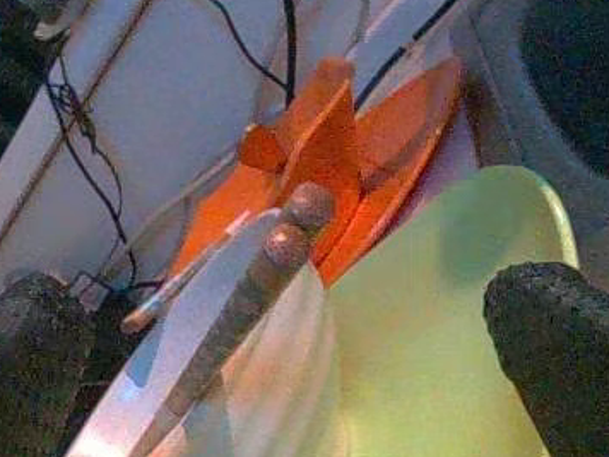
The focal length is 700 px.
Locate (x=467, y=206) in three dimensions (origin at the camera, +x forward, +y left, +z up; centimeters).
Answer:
(23.5, -5.3, 0.7)

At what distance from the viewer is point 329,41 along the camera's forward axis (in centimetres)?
57.4

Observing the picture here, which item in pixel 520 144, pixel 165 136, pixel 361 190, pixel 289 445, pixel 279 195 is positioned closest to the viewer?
pixel 289 445

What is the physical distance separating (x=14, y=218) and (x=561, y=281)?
2.271ft

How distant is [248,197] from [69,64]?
233 mm

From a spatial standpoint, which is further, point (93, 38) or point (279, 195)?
point (93, 38)

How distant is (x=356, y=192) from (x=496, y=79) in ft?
0.312

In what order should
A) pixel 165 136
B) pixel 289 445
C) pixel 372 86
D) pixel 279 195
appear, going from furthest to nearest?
pixel 165 136, pixel 372 86, pixel 279 195, pixel 289 445

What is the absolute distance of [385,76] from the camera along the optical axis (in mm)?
544

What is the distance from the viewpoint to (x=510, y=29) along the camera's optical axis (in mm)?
404

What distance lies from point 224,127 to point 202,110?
0.079ft

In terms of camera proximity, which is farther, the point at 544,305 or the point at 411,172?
the point at 411,172

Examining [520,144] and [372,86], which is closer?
[520,144]

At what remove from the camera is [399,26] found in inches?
21.67

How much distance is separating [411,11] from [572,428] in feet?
1.640

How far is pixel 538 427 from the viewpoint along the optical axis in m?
0.094

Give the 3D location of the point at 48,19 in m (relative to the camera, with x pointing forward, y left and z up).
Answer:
(0.540, 0.203, 0.165)

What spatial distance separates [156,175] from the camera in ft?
2.118

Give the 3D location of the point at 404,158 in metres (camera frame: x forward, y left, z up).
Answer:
(0.390, -0.054, 0.038)

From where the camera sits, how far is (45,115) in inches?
24.28

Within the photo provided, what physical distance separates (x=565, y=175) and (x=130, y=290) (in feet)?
1.754

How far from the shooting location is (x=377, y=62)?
0.560 metres

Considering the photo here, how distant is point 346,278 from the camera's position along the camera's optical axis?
0.958 feet
